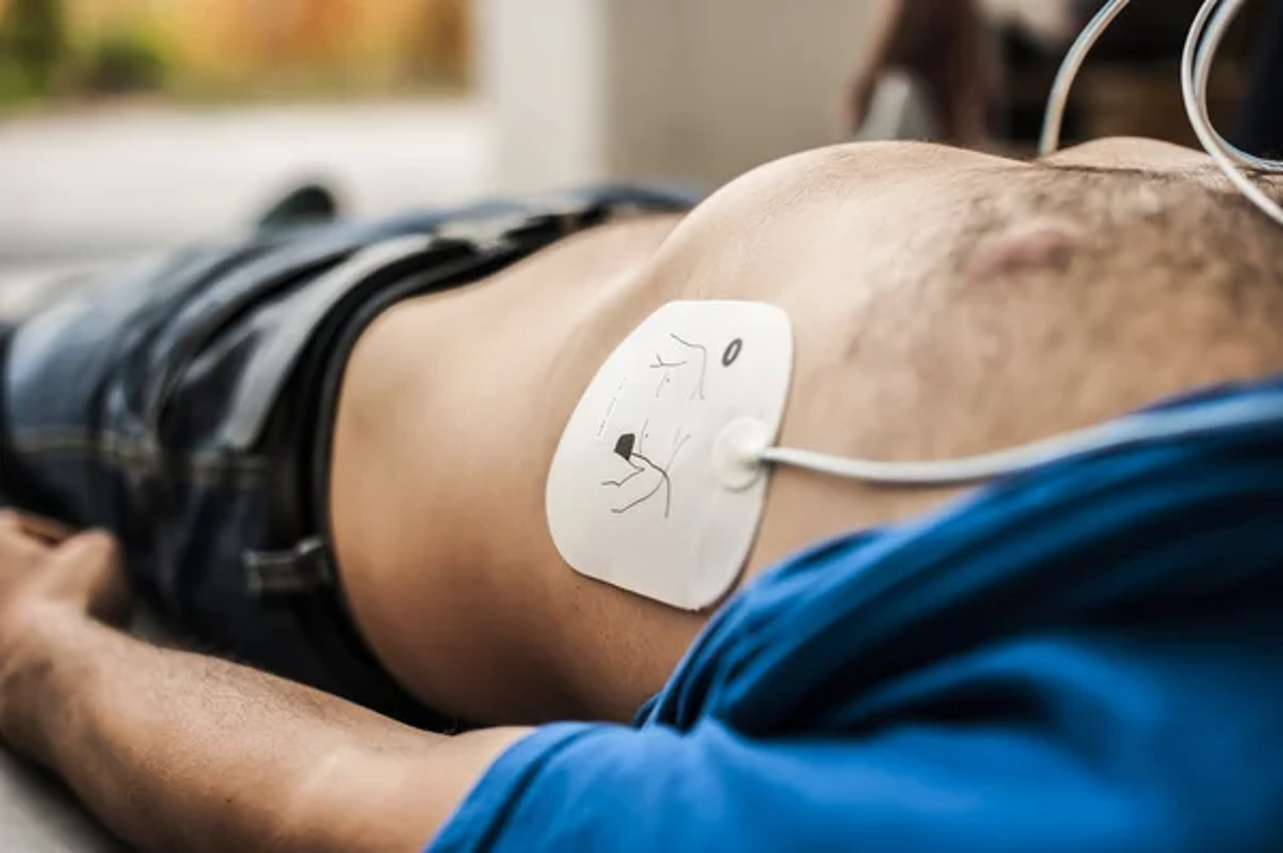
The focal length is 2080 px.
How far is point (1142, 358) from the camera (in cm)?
77.6
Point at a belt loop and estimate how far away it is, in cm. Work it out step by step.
Location: (289, 569)
Endpoints: (246, 578), (330, 565)
Span in the image = √((330 − 246)² + (578 − 565)²) = 85 px
True span ≈ 4.5 cm
Depth = focal length × true span ÷ span in the image = 2080 × 4.5 ÷ 85 = 110.1 cm
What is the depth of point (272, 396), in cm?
114.2
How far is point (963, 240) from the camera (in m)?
0.854
